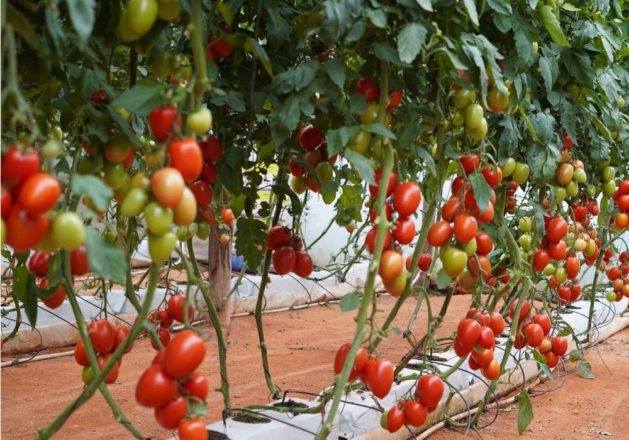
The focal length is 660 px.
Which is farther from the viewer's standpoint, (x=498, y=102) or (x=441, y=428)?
(x=441, y=428)

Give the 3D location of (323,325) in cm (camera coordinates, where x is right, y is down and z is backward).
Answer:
(7, 78, -487)

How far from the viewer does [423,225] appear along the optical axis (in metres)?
1.44

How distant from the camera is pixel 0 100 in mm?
809

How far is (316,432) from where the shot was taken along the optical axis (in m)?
1.76

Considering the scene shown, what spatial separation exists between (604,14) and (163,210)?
1.64 metres

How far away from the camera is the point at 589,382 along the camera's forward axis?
351cm

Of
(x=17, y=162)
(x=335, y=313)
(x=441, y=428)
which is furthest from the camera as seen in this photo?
(x=335, y=313)

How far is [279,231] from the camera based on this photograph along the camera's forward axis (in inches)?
62.1

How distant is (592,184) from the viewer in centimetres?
248

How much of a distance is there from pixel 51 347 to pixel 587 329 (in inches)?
123

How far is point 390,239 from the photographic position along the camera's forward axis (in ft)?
3.89

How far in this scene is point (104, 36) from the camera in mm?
1097

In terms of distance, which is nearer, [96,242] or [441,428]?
[96,242]

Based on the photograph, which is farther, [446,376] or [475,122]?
[446,376]

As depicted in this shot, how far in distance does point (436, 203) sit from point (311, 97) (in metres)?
0.36

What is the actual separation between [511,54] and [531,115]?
456mm

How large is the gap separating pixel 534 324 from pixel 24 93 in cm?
168

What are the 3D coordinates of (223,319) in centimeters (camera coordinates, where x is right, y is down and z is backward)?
(-58, 63, -419)

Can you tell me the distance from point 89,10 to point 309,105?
1.52 feet

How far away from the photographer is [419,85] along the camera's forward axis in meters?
1.28

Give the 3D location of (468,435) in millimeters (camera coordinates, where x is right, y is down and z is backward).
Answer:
(599, 842, -2568)

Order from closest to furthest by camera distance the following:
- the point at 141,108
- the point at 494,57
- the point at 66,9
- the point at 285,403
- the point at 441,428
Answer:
the point at 141,108 → the point at 66,9 → the point at 494,57 → the point at 285,403 → the point at 441,428
